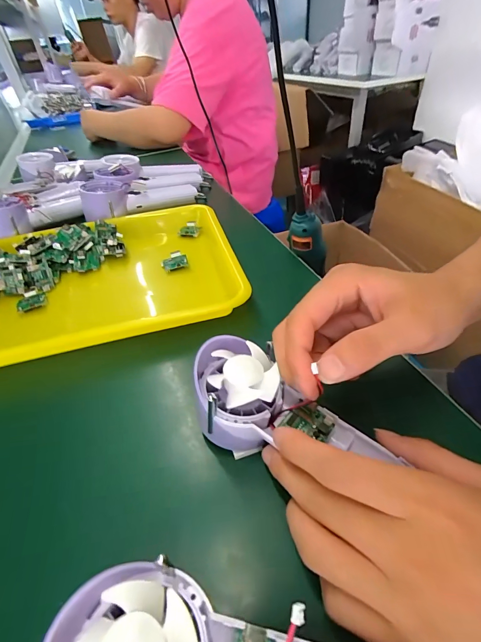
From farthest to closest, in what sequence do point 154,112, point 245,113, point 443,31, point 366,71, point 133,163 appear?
point 366,71 > point 443,31 > point 245,113 > point 154,112 > point 133,163

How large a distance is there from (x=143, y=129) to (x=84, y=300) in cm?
58.0

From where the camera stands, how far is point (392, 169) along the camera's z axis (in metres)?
1.05

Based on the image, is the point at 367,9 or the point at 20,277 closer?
the point at 20,277

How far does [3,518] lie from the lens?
45.8 centimetres

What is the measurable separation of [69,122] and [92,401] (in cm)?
103.3

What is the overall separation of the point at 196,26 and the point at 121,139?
0.962ft

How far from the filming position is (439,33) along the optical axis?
116.9 cm

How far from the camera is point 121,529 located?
487 mm

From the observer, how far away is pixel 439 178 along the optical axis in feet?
2.98

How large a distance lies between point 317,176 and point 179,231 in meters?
1.39

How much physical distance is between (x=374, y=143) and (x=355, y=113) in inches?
9.83

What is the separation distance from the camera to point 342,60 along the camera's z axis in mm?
1358

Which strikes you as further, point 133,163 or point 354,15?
point 354,15

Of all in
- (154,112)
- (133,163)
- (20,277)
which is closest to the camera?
(20,277)

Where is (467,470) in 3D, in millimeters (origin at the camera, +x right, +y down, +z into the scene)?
(118, 78, 170)

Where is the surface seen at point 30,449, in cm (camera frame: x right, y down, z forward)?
(-32.4, 19.9, 50.6)

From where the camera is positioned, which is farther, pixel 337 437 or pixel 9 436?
pixel 9 436

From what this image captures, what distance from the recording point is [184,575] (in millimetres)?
156

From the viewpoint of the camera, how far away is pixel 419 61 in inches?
48.03

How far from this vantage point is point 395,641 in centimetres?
13.8

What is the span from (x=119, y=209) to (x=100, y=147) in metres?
0.55

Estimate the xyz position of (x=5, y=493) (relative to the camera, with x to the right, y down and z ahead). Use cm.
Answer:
(-34.0, 24.9, 47.3)
